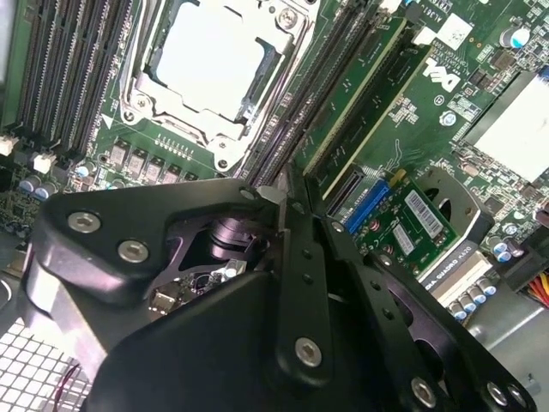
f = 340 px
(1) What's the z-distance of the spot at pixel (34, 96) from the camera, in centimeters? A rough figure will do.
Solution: That's 18 cm.
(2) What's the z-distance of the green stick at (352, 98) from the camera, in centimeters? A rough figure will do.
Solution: Roughly 15 cm from the viewpoint.
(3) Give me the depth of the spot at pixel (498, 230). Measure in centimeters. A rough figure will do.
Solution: It's roughly 21 cm from the lens.
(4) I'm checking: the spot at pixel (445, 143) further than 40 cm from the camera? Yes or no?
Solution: no
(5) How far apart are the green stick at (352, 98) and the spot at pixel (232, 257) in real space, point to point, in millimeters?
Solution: Straight line: 91 mm.
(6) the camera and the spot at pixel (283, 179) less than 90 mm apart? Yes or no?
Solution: no
